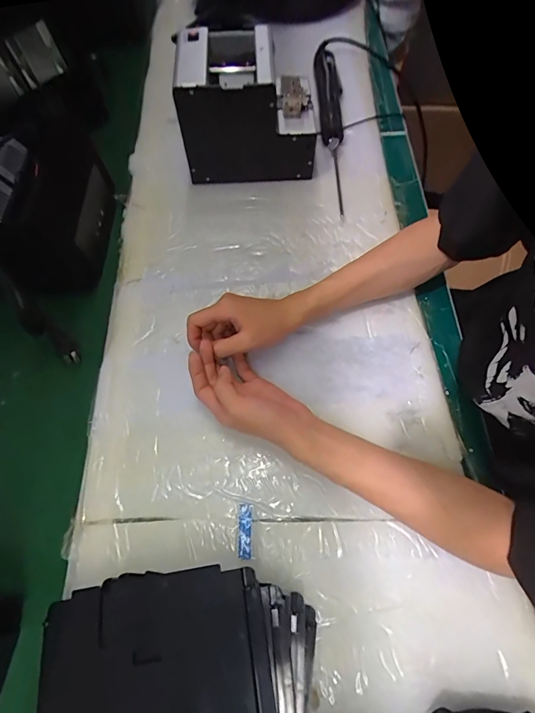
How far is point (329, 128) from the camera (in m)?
0.593
